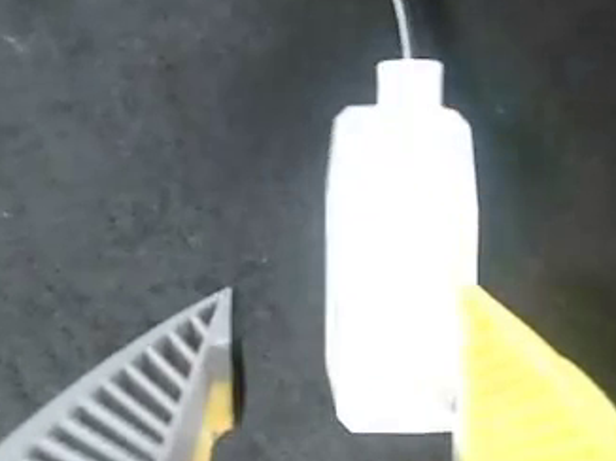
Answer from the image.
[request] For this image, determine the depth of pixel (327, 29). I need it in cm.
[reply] That's 14.3 cm.
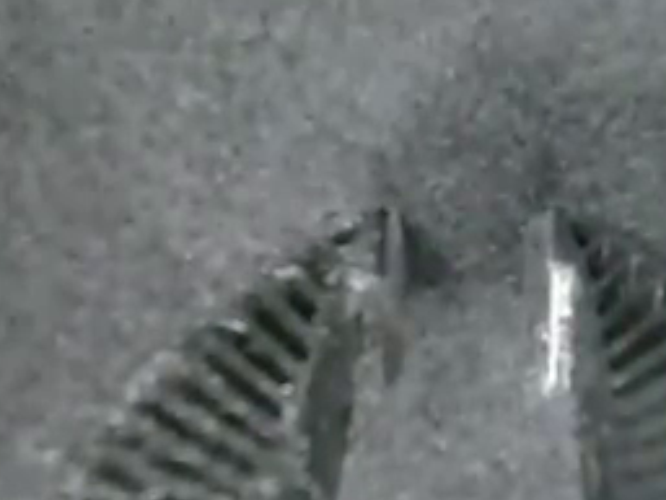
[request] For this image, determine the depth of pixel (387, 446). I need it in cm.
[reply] That's 13.0 cm.
